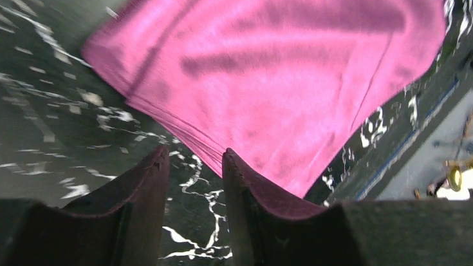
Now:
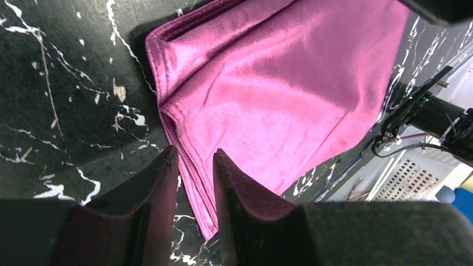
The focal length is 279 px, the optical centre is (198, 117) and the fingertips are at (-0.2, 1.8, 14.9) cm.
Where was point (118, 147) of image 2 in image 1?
[116, 144]
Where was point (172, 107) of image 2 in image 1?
[140, 100]
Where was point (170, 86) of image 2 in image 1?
[131, 80]
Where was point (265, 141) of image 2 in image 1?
[284, 99]
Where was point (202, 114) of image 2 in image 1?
[185, 94]
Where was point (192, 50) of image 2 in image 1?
[135, 40]
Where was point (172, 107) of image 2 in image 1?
[140, 101]
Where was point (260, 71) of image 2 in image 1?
[229, 31]
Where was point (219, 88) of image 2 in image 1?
[186, 65]
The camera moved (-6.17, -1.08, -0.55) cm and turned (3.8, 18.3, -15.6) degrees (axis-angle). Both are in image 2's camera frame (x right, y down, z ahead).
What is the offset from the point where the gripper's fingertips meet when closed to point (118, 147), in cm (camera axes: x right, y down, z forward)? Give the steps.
In image 1: (116, 144)
Lens distortion: small
With the camera's turn undone = (116, 144) rotated by (-3.8, -18.3, 15.6) degrees = (-3, 128)
Parallax in x = -3 - 118 = -121 px
Pixels from centre = -3 - 198 = -201 px
Depth = (focal length × move right - pixels from centre × move ahead) / parallax = (279 × (-6.17) - (-201) × (-0.55)) / (-121) = (-1721.43 - 110.55) / (-121) = -1831.98 / (-121) = 15.1 cm
Right of the camera = (x - centre x) × depth / focal length = (118 - 198) × 15.1 / 279 = -4.3 cm
Down from the camera = (y - centre y) × depth / focal length = (147 - 117) × 15.1 / 279 = 1.6 cm
From the fingertips = (right, down, depth) - fingertips = (-4.3, 1.6, 15.1) - (-0.2, 1.8, 14.9) = (-4.1, -0.2, 0.2) cm
Between the fingers? maybe
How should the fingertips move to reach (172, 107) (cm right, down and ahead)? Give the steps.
In image 1: (140, 100)
Lens distortion: small
With the camera's turn undone = (140, 100) rotated by (-3.8, -18.3, 15.6) degrees = (44, 88)
Parallax in x = 44 - 172 = -128 px
Pixels from centre = 44 - 198 = -154 px
Depth = (focal length × move right - pixels from centre × move ahead) / parallax = (279 × (-6.17) - (-154) × (-0.55)) / (-128) = (-1721.43 - 84.7) / (-128) = -1806.13 / (-128) = 14.1 cm
Right of the camera = (x - centre x) × depth / focal length = (172 - 198) × 14.1 / 279 = -1.3 cm
Down from the camera = (y - centre y) × depth / focal length = (107 - 117) × 14.1 / 279 = -0.5 cm
From the fingertips = (right, down, depth) - fingertips = (-1.3, -0.5, 14.1) - (-0.2, 1.8, 14.9) = (-1.1, -2.3, -0.8) cm
Between the fingers? no
